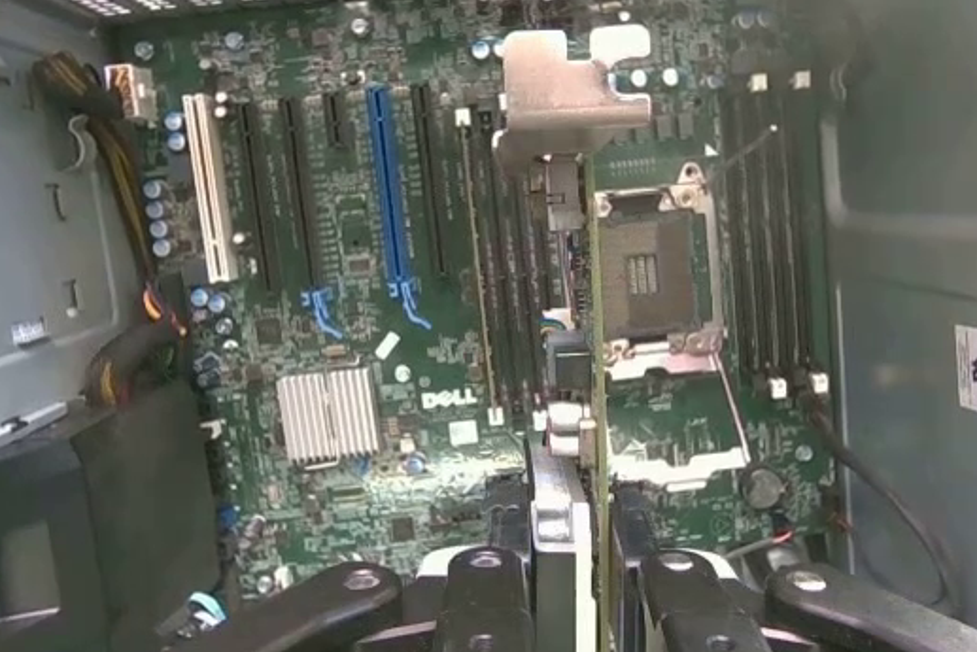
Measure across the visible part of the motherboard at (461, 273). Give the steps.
Real span: about 30.3 cm
Endpoints: (193, 319), (815, 213)
Apparent span = sqrt((815 - 193)^2 + (319 - 213)^2) = 631 px
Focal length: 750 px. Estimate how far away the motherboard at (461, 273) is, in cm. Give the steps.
Distance from the camera = focal length * real span / apparent span = 750 * 30.3 / 631 = 36.0 cm
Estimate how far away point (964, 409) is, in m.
0.266
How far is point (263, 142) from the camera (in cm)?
34.6
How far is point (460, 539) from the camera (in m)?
0.370
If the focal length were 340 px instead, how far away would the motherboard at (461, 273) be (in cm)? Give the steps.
Distance from the camera = focal length * real span / apparent span = 340 * 30.3 / 631 = 16.3 cm
